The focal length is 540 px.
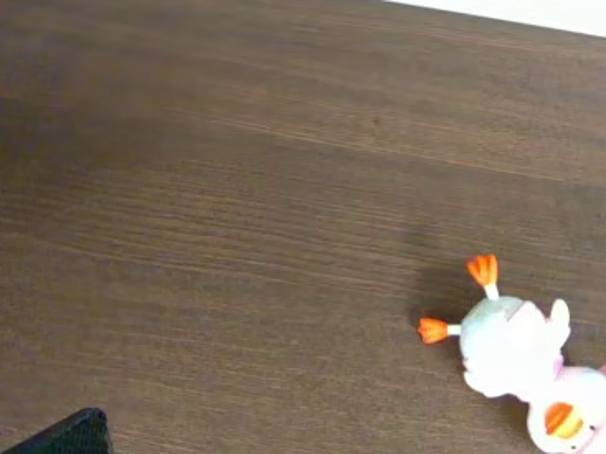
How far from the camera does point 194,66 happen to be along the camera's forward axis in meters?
0.42

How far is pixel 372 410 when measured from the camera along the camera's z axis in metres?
0.31

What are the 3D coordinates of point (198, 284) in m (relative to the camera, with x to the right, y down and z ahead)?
(-0.064, 0.037, 0.346)

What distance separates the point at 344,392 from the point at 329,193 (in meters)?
0.13

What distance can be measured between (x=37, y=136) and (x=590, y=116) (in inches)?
15.93

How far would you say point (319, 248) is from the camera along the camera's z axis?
35.4 centimetres

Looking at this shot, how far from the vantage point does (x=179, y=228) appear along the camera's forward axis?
0.36 m

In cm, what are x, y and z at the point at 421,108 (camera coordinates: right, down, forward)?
(9.0, -9.0, 40.0)

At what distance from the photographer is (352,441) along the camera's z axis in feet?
0.99

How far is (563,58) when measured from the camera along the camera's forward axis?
1.375ft

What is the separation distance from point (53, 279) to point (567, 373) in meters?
0.31

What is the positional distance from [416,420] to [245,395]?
102 mm

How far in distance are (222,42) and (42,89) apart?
5.24 inches

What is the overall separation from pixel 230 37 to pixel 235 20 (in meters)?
0.02

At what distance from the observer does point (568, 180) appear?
0.37 meters

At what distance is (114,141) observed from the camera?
15.47 inches

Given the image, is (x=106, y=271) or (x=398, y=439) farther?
(x=106, y=271)

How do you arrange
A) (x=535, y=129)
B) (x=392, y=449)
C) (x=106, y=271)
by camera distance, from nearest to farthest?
1. (x=392, y=449)
2. (x=106, y=271)
3. (x=535, y=129)

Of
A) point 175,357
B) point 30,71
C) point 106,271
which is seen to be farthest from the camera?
point 30,71

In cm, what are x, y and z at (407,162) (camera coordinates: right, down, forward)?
(7.5, -4.6, 38.0)

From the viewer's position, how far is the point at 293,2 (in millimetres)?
447

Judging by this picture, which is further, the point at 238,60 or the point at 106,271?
the point at 238,60
